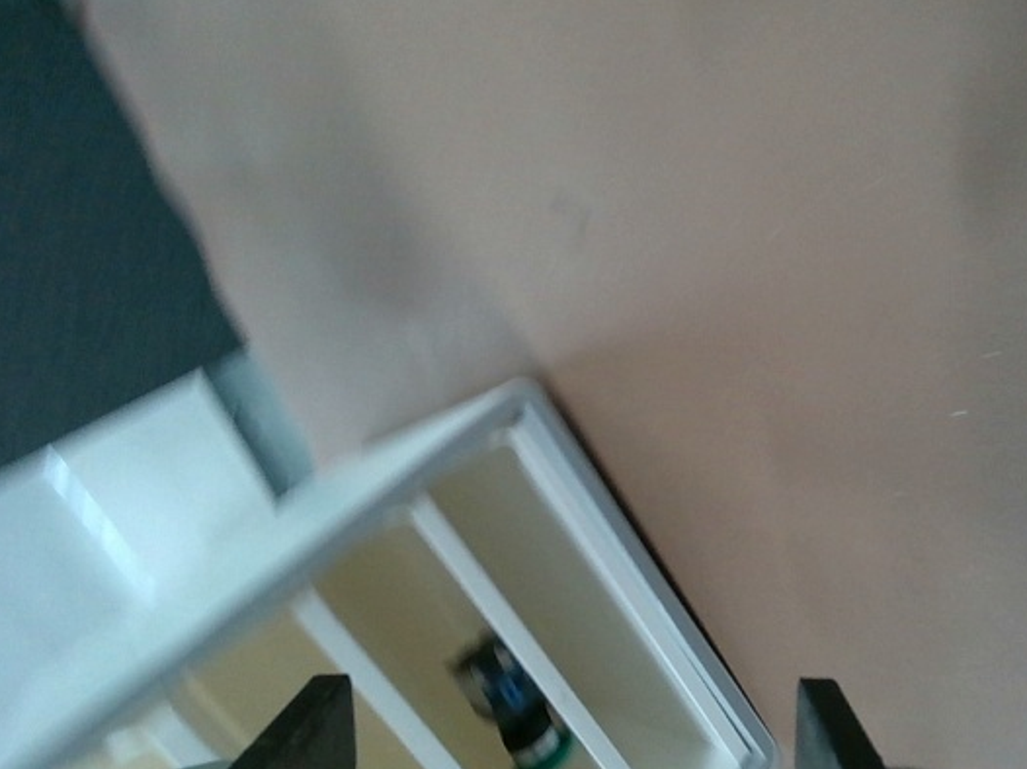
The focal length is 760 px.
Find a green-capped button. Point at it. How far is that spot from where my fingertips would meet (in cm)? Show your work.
Where the fingertips would meet: at (575, 719), depth ≈ 16.4 cm
Green-capped button: at (516, 709), depth ≈ 40.3 cm
Forward = object depth - fingertip depth = 40.3 - 16.4 = 23.9 cm
Right of the fingertips ≈ -4.7 cm
Down from the fingertips ≈ 8.5 cm
Straight-line distance = sqrt(forward^2 + right^2 + down^2) = sqrt(23.9^2 + (-4.7)^2 + 8.5^2) = 25.8 cm
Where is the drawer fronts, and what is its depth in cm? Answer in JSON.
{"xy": [614, 766], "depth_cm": 40.5}
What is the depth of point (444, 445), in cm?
36.7
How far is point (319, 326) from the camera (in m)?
0.579
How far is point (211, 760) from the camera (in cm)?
30.2
